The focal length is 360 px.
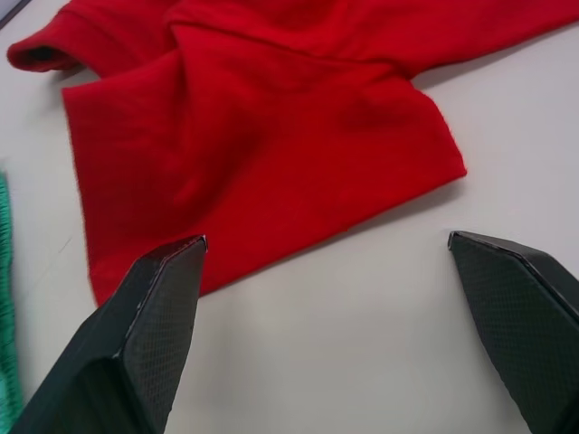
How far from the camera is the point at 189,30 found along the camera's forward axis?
0.140 m

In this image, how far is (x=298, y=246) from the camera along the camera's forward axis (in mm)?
112

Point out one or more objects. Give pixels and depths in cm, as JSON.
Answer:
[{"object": "t-shirt", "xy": [272, 127], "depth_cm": 12.0}]

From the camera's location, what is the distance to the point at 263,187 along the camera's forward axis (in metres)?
0.115

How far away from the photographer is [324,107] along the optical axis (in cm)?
11.8

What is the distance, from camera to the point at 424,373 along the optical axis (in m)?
0.088

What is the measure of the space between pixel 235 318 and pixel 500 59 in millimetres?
122

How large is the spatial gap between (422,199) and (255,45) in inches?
3.22

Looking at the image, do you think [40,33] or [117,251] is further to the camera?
[40,33]

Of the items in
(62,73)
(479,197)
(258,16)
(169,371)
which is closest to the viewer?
(169,371)

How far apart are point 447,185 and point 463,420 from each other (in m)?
0.062

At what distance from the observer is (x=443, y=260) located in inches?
3.86

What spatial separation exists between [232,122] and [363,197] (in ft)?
0.165

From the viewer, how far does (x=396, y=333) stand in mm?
95

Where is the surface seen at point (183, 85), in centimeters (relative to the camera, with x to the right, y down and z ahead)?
(-4.0, -4.8, 13.2)

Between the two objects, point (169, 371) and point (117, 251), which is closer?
point (169, 371)

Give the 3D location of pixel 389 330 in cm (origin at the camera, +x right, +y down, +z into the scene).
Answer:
(2.7, 3.1, 9.6)

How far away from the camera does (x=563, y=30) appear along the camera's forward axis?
113 millimetres
